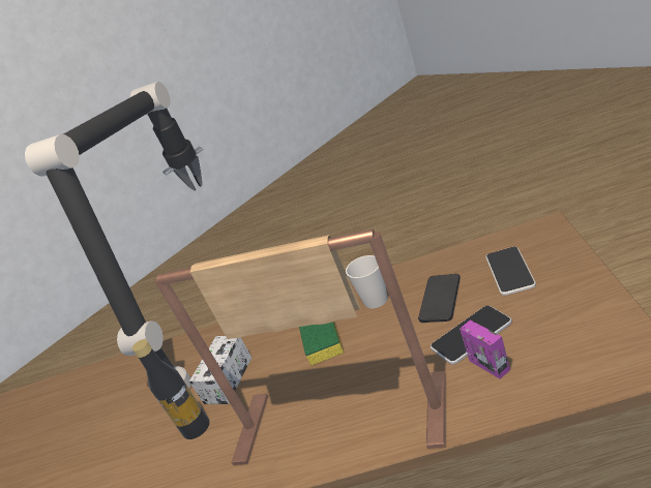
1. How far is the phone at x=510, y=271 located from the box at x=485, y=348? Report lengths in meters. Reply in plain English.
~0.288 m
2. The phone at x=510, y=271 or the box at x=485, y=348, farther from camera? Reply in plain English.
The phone lies farther out.
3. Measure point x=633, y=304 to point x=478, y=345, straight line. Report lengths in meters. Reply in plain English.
Around 0.299 m.
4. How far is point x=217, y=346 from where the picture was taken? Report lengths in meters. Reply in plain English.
1.286 m from the camera.
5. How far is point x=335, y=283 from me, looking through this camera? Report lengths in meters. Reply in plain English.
Looks like 0.897 m.
